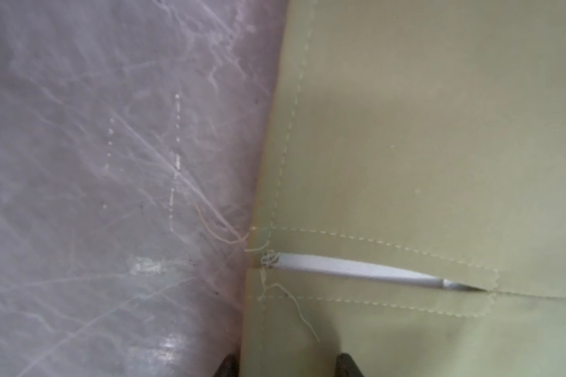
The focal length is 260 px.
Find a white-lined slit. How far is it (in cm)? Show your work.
Pixel: (361, 272)
Endpoints: (261, 258), (454, 281)
Size in pixels = √((454 − 261)² + (281 − 258)²) = 194 px
Real size ≈ 7.0 cm
Depth = focal length × real size ÷ size in pixels = 260 × 7.0 ÷ 194 = 9.4 cm
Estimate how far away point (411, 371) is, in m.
0.101
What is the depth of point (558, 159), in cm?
8.7
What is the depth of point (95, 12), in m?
0.076
